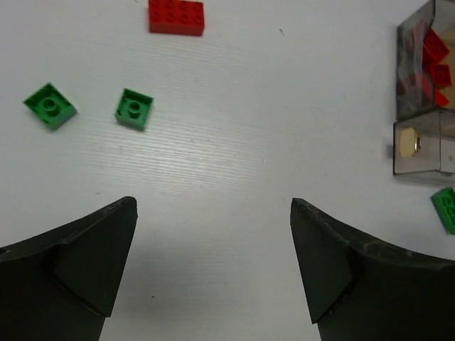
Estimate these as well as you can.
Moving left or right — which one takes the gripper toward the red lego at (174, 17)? left
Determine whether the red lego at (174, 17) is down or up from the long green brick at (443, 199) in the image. up
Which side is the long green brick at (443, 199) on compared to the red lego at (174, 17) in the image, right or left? right
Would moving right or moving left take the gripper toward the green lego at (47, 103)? left
